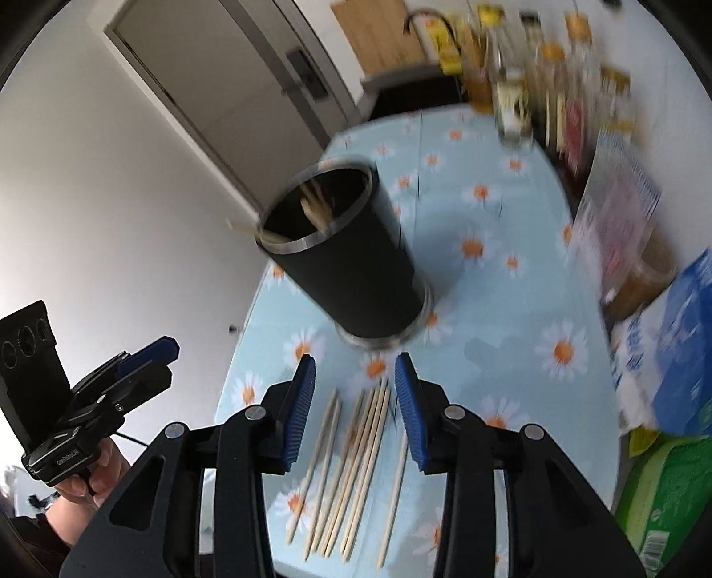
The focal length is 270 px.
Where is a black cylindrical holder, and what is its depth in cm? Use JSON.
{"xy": [352, 276], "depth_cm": 19.5}
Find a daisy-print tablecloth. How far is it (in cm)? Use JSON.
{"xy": [490, 249], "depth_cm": 28.9}
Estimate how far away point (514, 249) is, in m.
0.274
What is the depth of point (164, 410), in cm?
104.4
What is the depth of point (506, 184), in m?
0.327
